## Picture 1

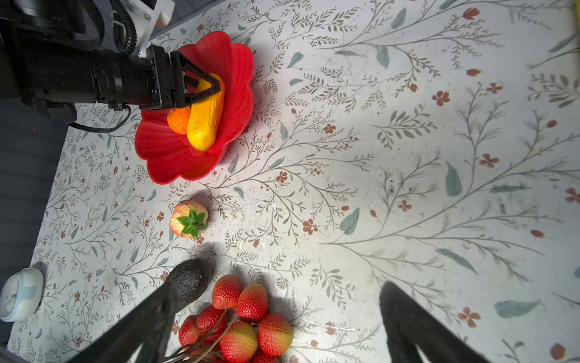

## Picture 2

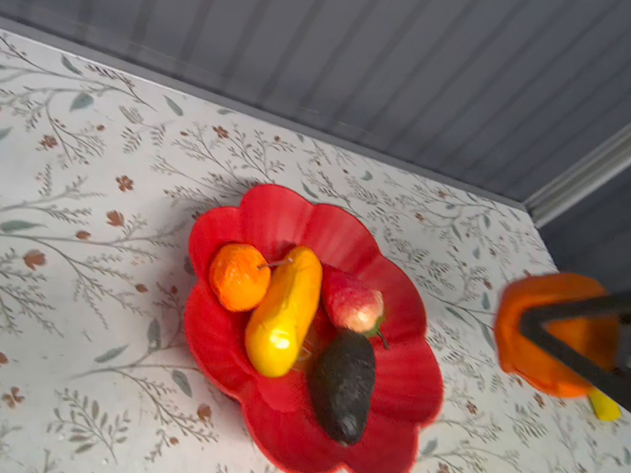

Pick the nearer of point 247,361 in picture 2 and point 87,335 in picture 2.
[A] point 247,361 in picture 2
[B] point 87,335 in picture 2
B
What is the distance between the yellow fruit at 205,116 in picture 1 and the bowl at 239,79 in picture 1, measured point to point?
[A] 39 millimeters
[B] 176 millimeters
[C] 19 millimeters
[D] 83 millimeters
D
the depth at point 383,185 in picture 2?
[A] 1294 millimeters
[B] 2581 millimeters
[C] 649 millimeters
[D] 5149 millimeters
C
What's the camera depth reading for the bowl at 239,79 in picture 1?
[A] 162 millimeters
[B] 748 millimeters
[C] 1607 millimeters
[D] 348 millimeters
D
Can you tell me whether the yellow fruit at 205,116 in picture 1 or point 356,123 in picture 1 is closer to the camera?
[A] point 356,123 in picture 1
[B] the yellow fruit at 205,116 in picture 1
A
